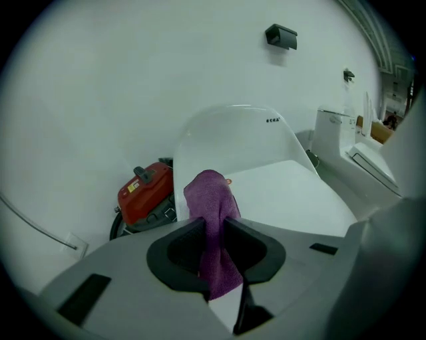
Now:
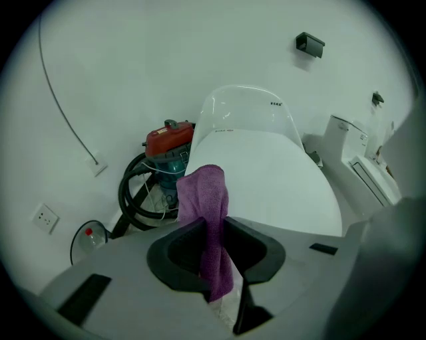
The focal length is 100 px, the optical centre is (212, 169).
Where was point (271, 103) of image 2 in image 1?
[267, 120]
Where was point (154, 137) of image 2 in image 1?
[125, 200]
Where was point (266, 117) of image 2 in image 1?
[265, 141]
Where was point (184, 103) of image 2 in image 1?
[152, 135]
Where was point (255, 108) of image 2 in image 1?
[250, 134]
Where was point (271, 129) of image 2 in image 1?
[274, 155]
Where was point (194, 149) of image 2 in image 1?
hidden
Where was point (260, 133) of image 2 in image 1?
[266, 171]
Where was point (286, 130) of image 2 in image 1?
[290, 151]
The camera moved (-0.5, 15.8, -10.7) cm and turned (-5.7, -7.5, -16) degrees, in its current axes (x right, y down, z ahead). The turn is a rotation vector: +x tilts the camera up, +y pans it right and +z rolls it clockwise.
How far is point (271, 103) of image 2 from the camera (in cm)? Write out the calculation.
Match in image 1: (267, 120)
Lens distortion: too large to triangulate
Depth ~ 33.9 cm
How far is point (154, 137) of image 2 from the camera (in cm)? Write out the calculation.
Match in image 1: (125, 200)
Lens distortion: too large to triangulate
Depth ~ 45.4 cm
